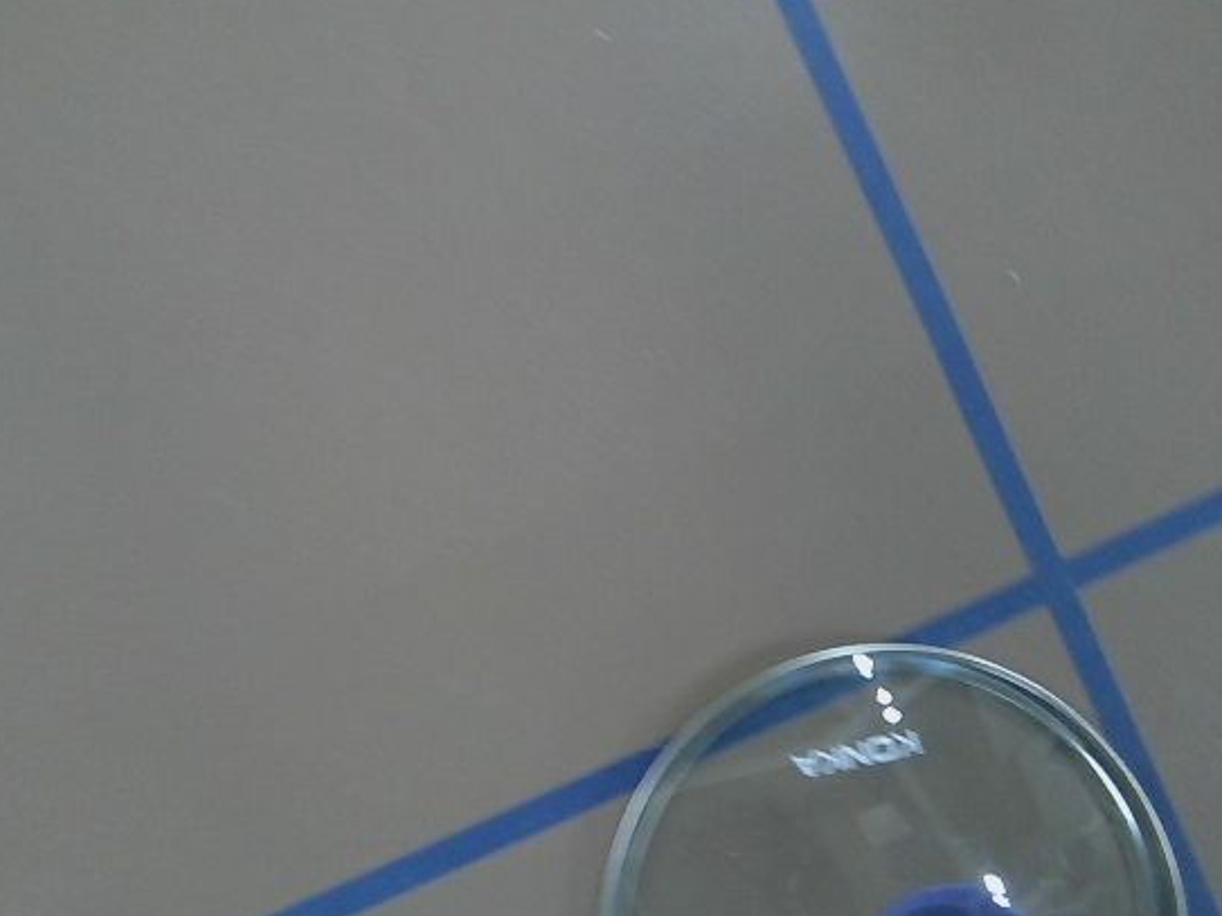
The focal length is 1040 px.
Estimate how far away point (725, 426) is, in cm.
31.6
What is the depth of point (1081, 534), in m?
0.319
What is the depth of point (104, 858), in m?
0.305
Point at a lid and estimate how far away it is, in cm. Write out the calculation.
Location: (885, 849)
Opposite edges: (613, 847), (1169, 847)
Apparent size = 1169 - 613 = 556 px
True size: about 16.9 cm
Depth = focal length * true size / apparent size = 1040 * 16.9 / 556 = 31.6 cm
